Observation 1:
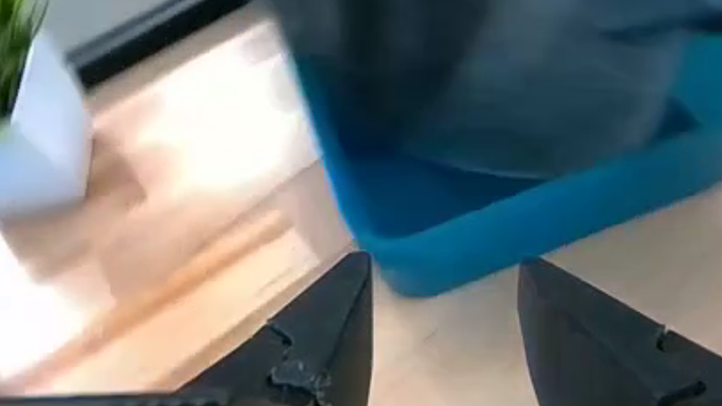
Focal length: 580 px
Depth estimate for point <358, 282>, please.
About 3.6in
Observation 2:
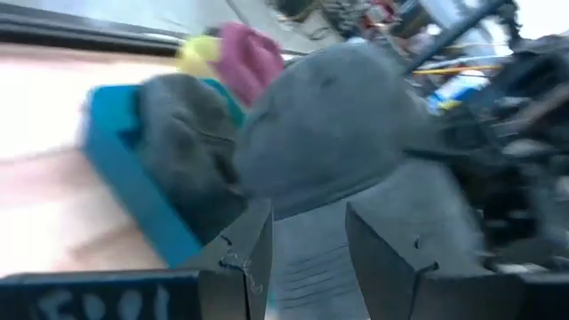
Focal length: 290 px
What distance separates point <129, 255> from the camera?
About 10.5in
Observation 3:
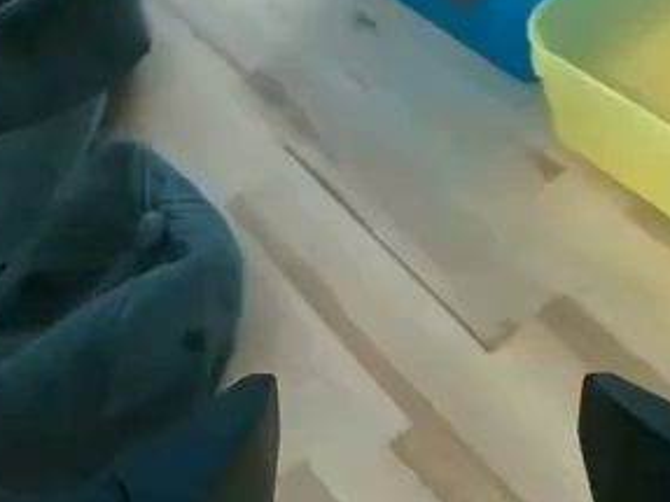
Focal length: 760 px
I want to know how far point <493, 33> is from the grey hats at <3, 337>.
About 10.8in
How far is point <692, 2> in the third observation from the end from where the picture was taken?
About 5.7in
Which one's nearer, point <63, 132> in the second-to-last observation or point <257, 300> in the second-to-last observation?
Point <257, 300> in the second-to-last observation
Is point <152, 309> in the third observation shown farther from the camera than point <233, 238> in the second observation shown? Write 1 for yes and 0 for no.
1
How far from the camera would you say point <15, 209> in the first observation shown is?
About 11.8in
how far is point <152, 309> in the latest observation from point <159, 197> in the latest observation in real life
About 2.8in
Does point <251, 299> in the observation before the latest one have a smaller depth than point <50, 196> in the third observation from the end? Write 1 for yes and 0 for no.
1
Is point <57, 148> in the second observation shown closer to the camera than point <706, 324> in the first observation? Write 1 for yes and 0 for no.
0
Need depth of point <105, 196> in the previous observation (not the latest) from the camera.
About 11.1in
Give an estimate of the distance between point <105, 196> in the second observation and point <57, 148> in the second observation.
About 2.6in
